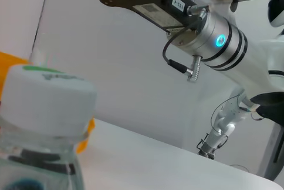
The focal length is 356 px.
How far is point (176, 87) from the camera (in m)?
0.79
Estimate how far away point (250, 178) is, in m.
0.68
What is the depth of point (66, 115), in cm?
11.6
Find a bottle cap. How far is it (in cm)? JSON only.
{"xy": [47, 95], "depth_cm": 11.3}
